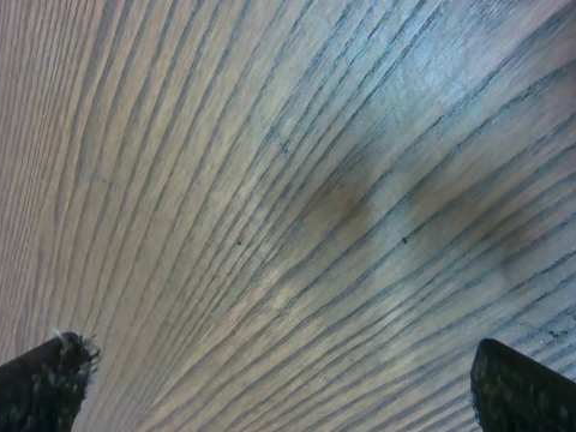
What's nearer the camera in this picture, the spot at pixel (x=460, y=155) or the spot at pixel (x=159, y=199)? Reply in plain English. Weighing the spot at pixel (x=460, y=155) against the spot at pixel (x=159, y=199) for camera distance, the nearer is the spot at pixel (x=460, y=155).
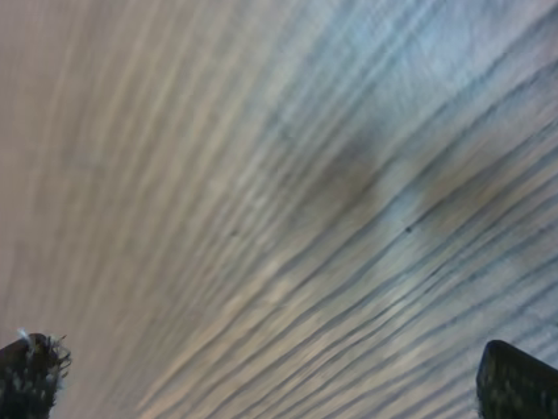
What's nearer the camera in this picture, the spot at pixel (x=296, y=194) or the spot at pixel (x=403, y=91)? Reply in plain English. Weighing the spot at pixel (x=296, y=194) against the spot at pixel (x=403, y=91) for camera distance, the nearer is the spot at pixel (x=403, y=91).
